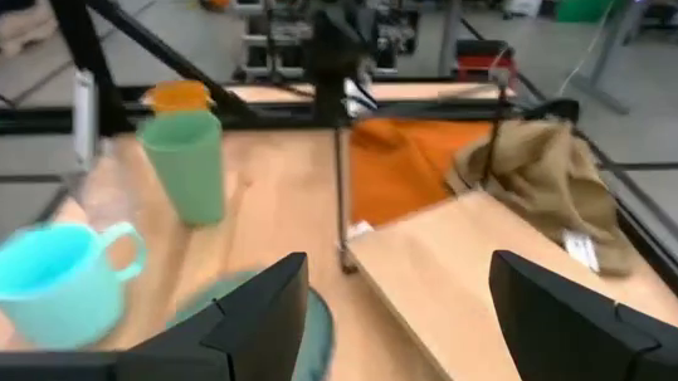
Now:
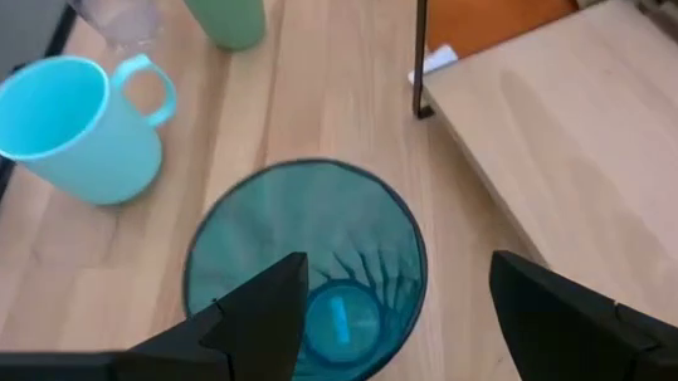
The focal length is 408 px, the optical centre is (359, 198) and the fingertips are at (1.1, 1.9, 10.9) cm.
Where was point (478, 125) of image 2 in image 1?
[388, 273]
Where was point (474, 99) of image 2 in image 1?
[385, 256]
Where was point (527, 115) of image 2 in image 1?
[425, 266]
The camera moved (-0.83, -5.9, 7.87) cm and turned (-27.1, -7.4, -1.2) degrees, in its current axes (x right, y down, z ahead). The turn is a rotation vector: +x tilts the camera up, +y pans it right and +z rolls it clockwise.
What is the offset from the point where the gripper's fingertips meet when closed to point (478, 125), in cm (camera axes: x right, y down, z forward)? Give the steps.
Match in image 1: (388, 273)
Lens distortion: small
Without the rotation = (388, 273) rotated by (27.1, 7.4, 1.2) degrees = (445, 76)
Shift in y = 76 - 125 = -49 px
Pixels from centre = 76 - 198 = -122 px
Depth = (focal length * move down - pixels from centre * move ahead) / shift = (408 * (-5.9) - (-122) * 7.87) / (-49) = (-2407.2 - (-960.14)) / (-49) = -1447.06 / (-49) = 29.5 cm
Right of the camera = (x - centre x) * depth / focal length = (478 - 359) * 29.5 / 408 = 8.6 cm
Down from the camera = (y - centre y) * depth / focal length = (125 - 198) * 29.5 / 408 = -5.3 cm
Offset = (right, down, depth) - fingertips = (8.6, -5.3, 29.5) - (1.1, 1.9, 10.9) = (7.5, -7.2, 18.6) cm
Is that point where the fingertips would close? no
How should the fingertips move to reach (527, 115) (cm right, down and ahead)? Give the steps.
Match in image 1: (425, 266)
Lens distortion: small
Without the rotation = (425, 266) rotated by (27.1, 7.4, 1.2) degrees = (485, 69)
Shift in y = 69 - 115 = -46 px
Pixels from centre = 69 - 198 = -129 px
Depth = (focal length * move down - pixels from centre * move ahead) / shift = (408 * (-5.9) - (-129) * 7.87) / (-46) = (-2407.2 - (-1015.23)) / (-46) = -1391.97 / (-46) = 30.3 cm
Right of the camera = (x - centre x) * depth / focal length = (527 - 359) * 30.3 / 408 = 12.5 cm
Down from the camera = (y - centre y) * depth / focal length = (115 - 198) * 30.3 / 408 = -6.2 cm
Offset = (right, down, depth) - fingertips = (12.5, -6.2, 30.3) - (1.1, 1.9, 10.9) = (11.4, -8.1, 19.4) cm
Is that point where the fingertips would close? no
